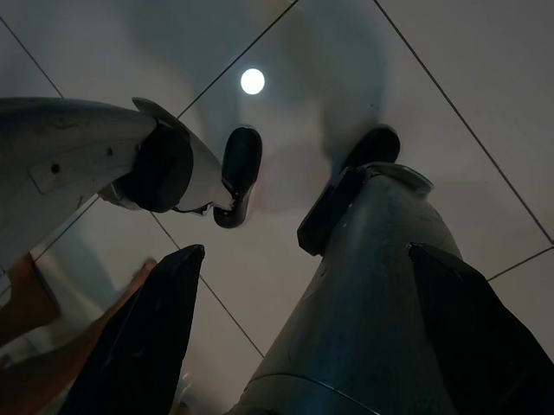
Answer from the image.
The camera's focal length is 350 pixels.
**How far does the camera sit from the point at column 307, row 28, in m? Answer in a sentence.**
Seen from the camera, the point at column 307, row 28 lies at a depth of 0.582 m.

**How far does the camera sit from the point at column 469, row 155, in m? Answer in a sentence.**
Seen from the camera, the point at column 469, row 155 lies at a depth of 0.568 m.

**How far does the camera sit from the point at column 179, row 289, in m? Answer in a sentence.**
Seen from the camera, the point at column 179, row 289 lies at a depth of 0.088 m.

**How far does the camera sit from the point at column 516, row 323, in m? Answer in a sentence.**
Seen from the camera, the point at column 516, row 323 lies at a depth of 0.076 m.

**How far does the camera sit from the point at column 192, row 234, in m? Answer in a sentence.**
Seen from the camera, the point at column 192, row 234 lies at a depth of 0.738 m.

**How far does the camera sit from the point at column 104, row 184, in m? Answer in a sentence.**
Seen from the camera, the point at column 104, row 184 lies at a depth of 0.258 m.

